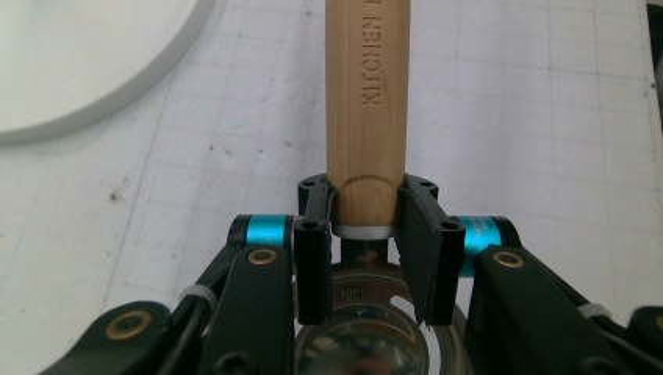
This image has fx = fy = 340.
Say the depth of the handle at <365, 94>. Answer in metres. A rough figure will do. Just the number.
0.08

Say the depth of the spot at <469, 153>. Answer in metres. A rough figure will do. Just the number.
0.17

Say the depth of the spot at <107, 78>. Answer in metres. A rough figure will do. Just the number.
0.17

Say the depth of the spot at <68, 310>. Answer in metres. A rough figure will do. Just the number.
0.15

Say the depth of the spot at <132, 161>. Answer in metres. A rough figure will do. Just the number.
0.17

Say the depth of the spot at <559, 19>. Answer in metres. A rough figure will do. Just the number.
0.18

